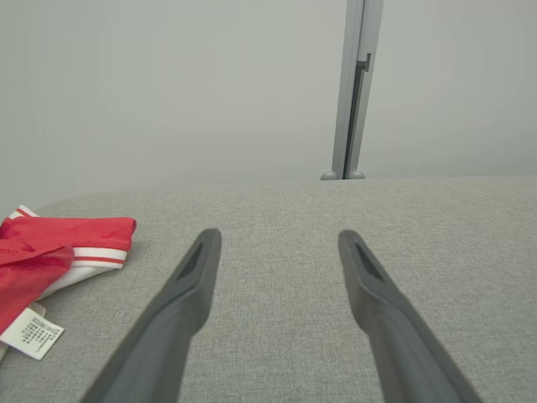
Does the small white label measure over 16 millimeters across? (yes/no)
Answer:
Yes.
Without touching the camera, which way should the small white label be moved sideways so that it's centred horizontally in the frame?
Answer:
right
